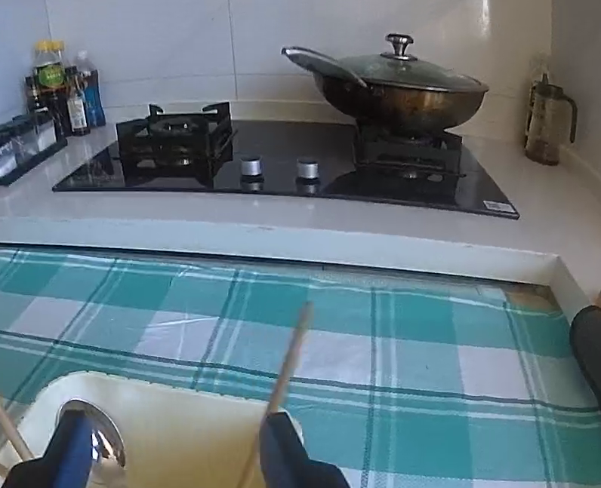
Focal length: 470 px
Between the point at x=109, y=19 and the point at x=137, y=158, the one lying at greater depth is the point at x=109, y=19.
The range from the camera to the point at x=148, y=121 is 86.0 centimeters.
As the crow flies, the point at x=522, y=108 to the point at x=109, y=19 is 103.1 centimeters.
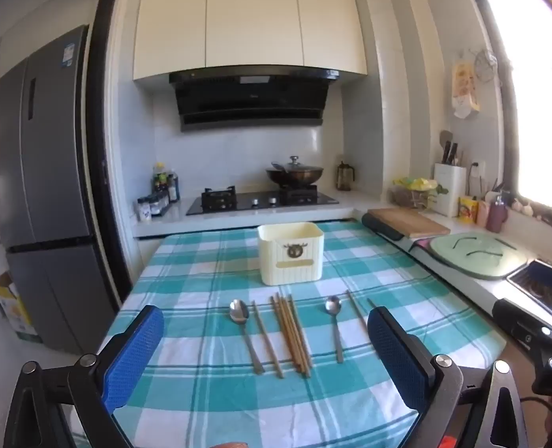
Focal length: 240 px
Between the point at x=459, y=149 and the point at x=272, y=241, the one lying at greater depth is the point at x=459, y=149.
The range from the camera to the point at x=74, y=107 is 68.1 centimeters.
As the crow flies, the point at x=74, y=107 to the point at x=196, y=149 is 83.9 centimeters.
